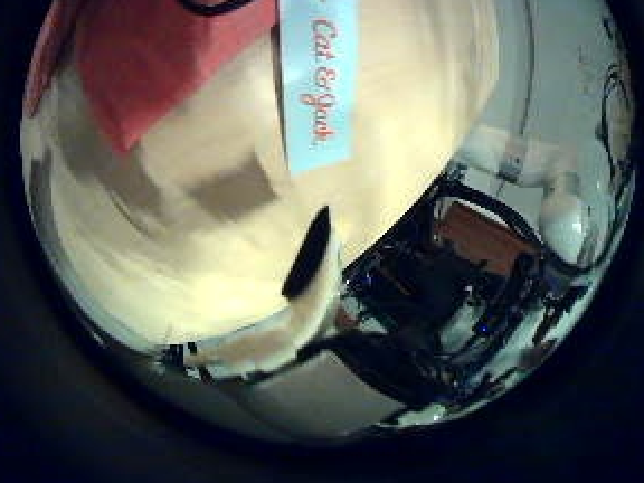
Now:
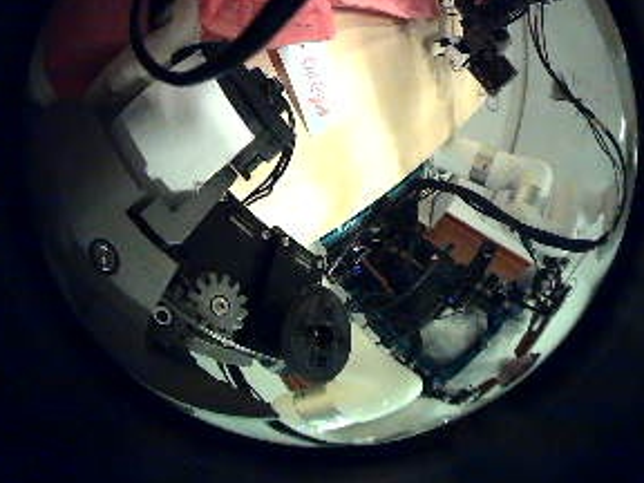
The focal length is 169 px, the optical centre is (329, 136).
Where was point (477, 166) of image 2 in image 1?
[508, 162]
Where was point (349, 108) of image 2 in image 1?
[353, 99]
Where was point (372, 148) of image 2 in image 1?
[392, 162]
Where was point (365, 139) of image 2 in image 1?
[382, 151]
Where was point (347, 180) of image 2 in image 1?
[357, 215]
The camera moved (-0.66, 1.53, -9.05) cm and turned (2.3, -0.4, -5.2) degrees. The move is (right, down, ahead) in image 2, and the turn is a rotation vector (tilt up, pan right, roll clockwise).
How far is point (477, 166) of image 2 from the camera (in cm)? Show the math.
Match in image 1: (508, 162)
Lens distortion: too large to triangulate
Estimated depth ≈ 29.6 cm
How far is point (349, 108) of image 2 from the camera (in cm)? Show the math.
Match in image 1: (353, 99)
Lens distortion: small
Corrected for the turn = (353, 99) rotated by (-2.3, 0.4, 5.2) degrees = (357, 108)
Shift in x = 357 − 349 = 8 px, too small to triangulate
Estimated depth ≈ 18.8 cm
